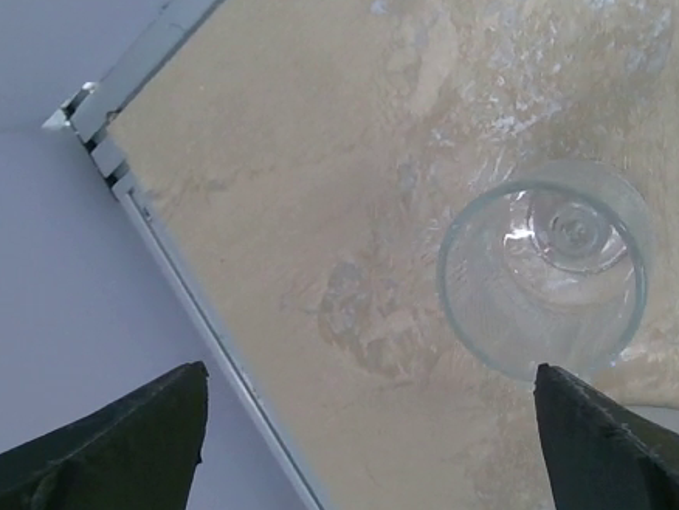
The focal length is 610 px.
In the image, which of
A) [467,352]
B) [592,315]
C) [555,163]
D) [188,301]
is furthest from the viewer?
[188,301]

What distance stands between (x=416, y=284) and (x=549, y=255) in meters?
0.141

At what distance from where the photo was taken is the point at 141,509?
0.362 ft

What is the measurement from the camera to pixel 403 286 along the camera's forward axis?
0.341m

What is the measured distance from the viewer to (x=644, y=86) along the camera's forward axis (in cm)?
25.5

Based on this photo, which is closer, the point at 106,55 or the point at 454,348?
the point at 454,348

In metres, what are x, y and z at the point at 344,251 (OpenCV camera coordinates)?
(0.004, -0.002, 0.355)

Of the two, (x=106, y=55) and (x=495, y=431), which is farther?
(x=106, y=55)

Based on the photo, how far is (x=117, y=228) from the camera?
0.468 meters

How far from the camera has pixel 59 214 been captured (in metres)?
0.441

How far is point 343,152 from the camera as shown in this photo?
0.339 meters

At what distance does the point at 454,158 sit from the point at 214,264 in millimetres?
181

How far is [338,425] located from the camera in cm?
39.0

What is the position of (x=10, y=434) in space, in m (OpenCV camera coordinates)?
(-0.182, 0.100, 0.350)

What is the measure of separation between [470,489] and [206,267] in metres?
0.220

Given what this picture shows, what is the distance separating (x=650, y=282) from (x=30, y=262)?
1.216ft

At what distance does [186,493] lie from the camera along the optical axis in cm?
13.4

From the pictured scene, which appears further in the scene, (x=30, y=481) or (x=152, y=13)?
(x=152, y=13)

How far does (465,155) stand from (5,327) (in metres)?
0.287

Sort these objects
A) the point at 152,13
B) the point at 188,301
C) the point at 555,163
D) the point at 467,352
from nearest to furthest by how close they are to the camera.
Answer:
1. the point at 555,163
2. the point at 467,352
3. the point at 152,13
4. the point at 188,301

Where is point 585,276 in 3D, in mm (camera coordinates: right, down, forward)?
(82, 7, 194)

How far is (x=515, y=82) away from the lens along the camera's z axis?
0.283m

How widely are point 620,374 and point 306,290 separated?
0.613ft
